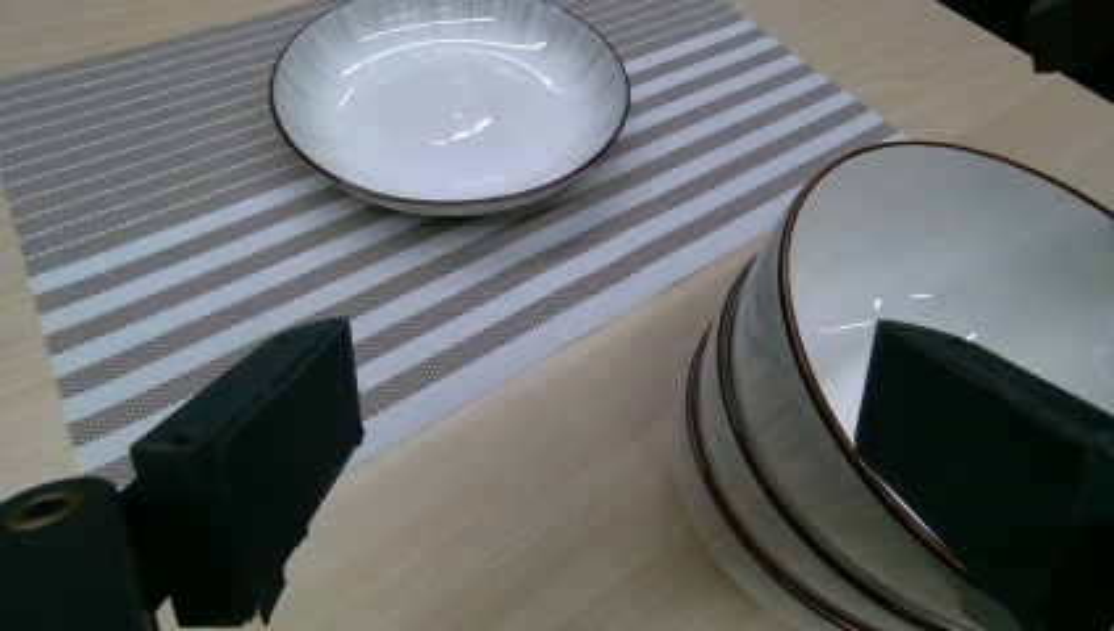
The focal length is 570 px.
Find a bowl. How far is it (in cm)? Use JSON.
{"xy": [450, 101], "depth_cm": 32.1}
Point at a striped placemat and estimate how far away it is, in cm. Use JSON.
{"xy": [198, 245], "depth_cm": 26.2}
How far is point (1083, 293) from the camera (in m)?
0.15
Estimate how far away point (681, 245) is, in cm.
28.7
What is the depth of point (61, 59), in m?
0.33
